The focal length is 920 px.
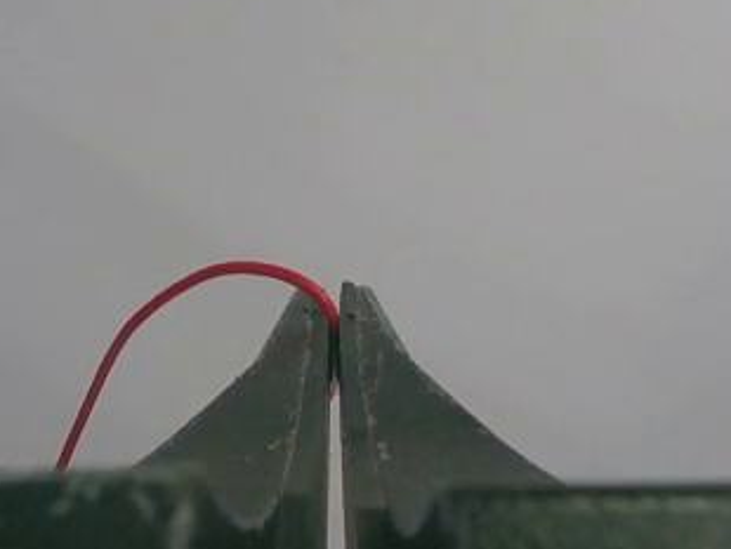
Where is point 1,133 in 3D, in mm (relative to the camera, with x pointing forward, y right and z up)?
(606, -245, 95)

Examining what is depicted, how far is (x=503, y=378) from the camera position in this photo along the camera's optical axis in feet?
1.918

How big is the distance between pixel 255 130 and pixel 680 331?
29.1 centimetres

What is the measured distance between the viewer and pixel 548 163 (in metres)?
0.566

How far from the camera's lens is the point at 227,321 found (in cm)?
60.9

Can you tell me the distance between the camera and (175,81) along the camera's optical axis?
1.926ft

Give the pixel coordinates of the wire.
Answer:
[185,286]

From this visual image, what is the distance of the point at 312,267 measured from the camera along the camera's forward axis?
59.1 centimetres

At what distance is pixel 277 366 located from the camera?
11.1 centimetres

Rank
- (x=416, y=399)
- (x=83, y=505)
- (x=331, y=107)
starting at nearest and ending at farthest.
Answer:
(x=83, y=505)
(x=416, y=399)
(x=331, y=107)

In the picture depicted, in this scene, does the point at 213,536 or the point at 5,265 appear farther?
the point at 5,265

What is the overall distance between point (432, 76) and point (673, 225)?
0.565 ft

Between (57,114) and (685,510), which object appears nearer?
(685,510)

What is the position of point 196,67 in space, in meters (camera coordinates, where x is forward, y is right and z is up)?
(0.584, -0.109, 0.135)

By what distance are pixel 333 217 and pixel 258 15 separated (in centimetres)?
13.8

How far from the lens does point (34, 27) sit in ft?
1.949

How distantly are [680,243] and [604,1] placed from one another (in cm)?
15.5

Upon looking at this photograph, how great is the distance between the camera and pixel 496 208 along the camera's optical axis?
1.880 feet
